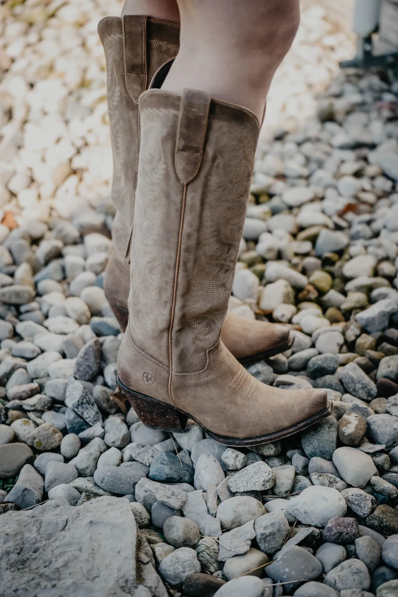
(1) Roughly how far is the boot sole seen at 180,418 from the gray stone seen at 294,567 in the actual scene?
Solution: 28.7 cm
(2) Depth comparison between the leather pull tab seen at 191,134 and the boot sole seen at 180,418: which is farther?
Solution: the boot sole
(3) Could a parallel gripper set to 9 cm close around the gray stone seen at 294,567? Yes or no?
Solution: yes
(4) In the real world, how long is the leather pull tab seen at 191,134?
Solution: 10.7 cm
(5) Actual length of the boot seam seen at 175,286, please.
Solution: 26.1 cm
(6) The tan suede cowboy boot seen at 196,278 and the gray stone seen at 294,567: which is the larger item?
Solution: the tan suede cowboy boot
